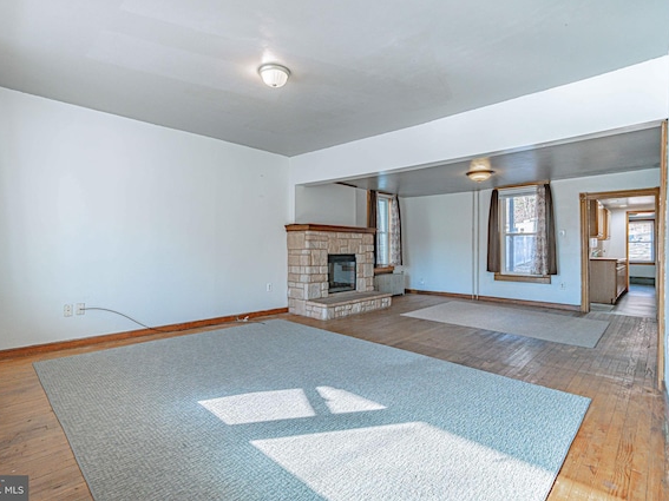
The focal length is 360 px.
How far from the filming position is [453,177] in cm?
632

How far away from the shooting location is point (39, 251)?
3.54 metres

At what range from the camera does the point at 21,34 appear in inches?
95.8

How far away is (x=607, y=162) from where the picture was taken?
17.5 ft

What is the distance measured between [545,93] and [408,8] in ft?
6.27

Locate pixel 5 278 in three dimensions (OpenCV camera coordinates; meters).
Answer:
(-3.16, 0.27, 3.34)

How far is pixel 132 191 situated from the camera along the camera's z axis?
4171mm

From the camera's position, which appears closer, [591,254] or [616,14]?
[616,14]

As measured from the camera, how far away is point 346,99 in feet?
11.7

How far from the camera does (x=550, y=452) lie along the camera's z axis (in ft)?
6.37

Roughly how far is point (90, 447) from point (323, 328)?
310cm

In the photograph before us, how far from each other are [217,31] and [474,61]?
194 cm

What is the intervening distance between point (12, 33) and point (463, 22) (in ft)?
10.0

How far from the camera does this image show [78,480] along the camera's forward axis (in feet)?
5.43

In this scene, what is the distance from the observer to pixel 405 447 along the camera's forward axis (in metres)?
1.96

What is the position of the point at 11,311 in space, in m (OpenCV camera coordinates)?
(-3.14, 0.60, 3.39)

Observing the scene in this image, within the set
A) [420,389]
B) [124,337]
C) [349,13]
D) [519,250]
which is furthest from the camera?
[519,250]

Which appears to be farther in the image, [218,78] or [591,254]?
[591,254]

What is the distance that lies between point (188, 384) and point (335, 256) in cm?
387

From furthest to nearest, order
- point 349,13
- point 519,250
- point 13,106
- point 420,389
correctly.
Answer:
point 519,250, point 13,106, point 420,389, point 349,13

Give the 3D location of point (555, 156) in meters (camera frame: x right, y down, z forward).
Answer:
(2.95, -1.27, 4.89)

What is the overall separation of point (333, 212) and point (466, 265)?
10.8 feet
